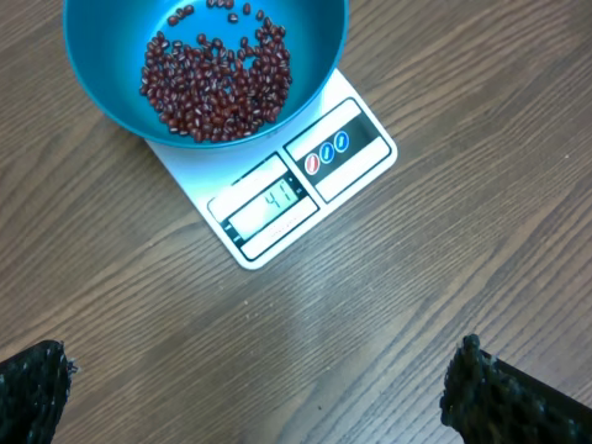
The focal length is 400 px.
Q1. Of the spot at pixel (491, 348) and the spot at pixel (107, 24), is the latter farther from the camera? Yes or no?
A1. No.

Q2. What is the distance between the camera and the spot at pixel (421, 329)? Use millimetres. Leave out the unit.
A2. 317

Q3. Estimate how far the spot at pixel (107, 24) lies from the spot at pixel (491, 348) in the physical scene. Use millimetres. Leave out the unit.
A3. 365

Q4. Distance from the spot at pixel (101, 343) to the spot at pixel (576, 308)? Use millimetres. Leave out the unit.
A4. 371

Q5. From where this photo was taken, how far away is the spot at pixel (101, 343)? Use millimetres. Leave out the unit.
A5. 296

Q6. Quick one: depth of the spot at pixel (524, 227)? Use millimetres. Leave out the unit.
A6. 334

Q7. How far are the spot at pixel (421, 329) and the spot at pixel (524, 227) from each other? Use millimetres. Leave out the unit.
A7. 118

